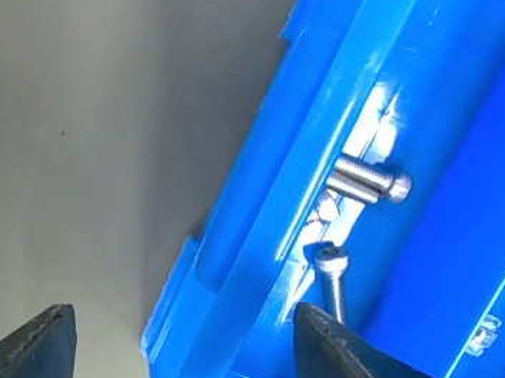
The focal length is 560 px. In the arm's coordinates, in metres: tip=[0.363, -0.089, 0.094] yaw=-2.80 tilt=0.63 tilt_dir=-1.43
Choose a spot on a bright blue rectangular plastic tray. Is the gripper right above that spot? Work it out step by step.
Bright blue rectangular plastic tray: at (455, 30)
Where the gripper would land: (157, 246)
Error right in the image ~ 0.114 m
Error up in the image ~ 0.081 m
Image right, in the arm's axes = (cos(yaw), sin(yaw)) = (cos(-2.80), sin(-2.80)) = (-0.942, -0.335)
Image up, in the arm's axes = (-sin(yaw), cos(yaw)) = (0.335, -0.942)
Move = error right * image right + error up * image up = 0.114 * (-0.942, -0.335) + 0.081 * (0.335, -0.942) = (-0.080, -0.114) m
Goal = tip + move = (0.363, -0.089) + (-0.080, -0.114) = (0.283, -0.203) m
Distance to move = sqrt((-0.080)**2 + (-0.114)**2) = 0.139 m
Lined up (within 0.02 m)? 0.139 >= 0.02, so no
